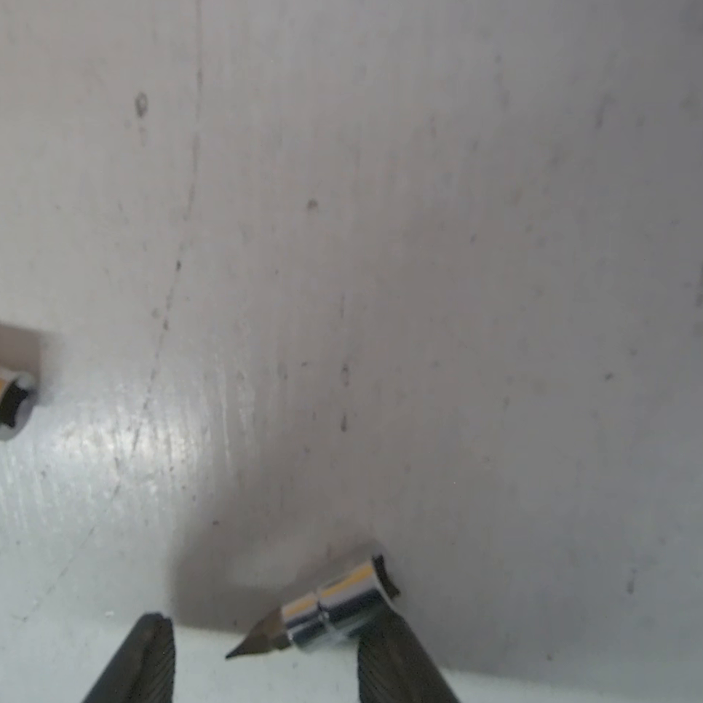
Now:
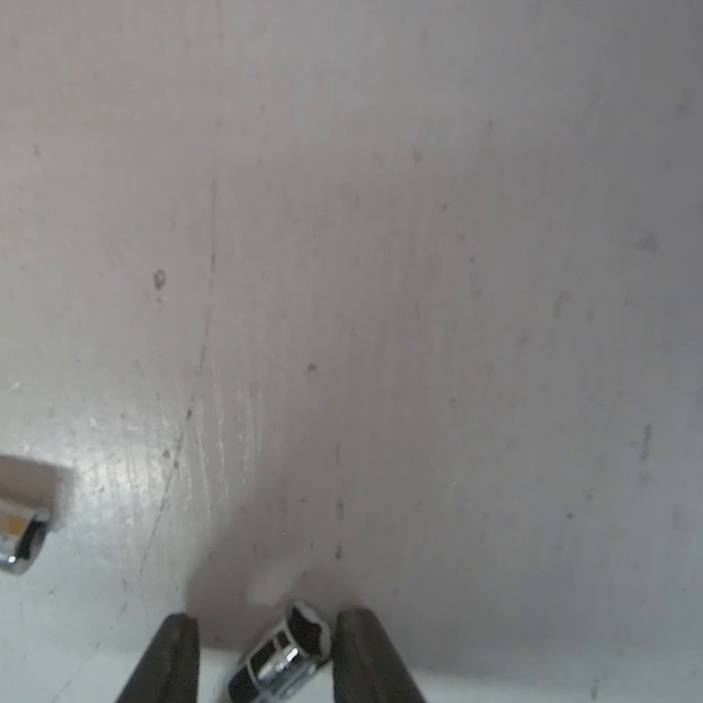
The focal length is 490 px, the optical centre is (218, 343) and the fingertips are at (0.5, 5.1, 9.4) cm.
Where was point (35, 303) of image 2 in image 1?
[10, 141]
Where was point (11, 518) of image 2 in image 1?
out of view
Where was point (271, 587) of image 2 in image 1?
[270, 466]
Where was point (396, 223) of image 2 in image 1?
[411, 19]
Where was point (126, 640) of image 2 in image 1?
[120, 523]
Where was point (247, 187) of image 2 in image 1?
out of view
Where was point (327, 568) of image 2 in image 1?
[332, 444]
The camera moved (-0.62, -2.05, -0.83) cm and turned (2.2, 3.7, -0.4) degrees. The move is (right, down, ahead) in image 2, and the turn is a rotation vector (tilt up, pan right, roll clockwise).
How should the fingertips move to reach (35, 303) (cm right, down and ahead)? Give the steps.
In image 1: (10, 141)
Lens distortion: small
Without the rotation = (10, 141) rotated by (-2.2, -3.7, 0.4) degrees = (-24, 155)
Shift in y = 155 - 303 = -148 px
Pixels from centre = 155 - 343 = -188 px
Depth = (focal length × move down - pixels from centre × move ahead) / shift = (490 × (-2.05) - (-188) × (-0.83)) / (-148) = (-1004.5 - 156.04) / (-148) = -1160.54 / (-148) = 7.8 cm
Right of the camera = (x - centre x) × depth / focal length = (35 - 218) × 7.8 / 490 = -2.9 cm
Down from the camera = (y - centre y) × depth / focal length = (303 - 343) × 7.8 / 490 = -0.6 cm
From the fingertips = (right, down, depth) - fingertips = (-2.9, -0.6, 7.8) - (0.5, 5.1, 9.4) = (-3.4, -5.7, -1.6) cm
If I closed now, would that point be between the fingertips? no
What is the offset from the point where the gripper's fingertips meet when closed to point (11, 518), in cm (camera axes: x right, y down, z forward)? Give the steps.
In image 1: out of view, so can't triangulate
Depth ≈ 8.7 cm
Right of the camera ≈ -3.7 cm
Down from the camera ≈ 2.9 cm
From the fingertips = (right, down, depth) - fingertips = (-3.7, 2.9, 8.7) - (0.5, 5.1, 9.4) = (-4.2, -2.2, -0.7) cm
If I closed now, would that point be between the fingertips? no
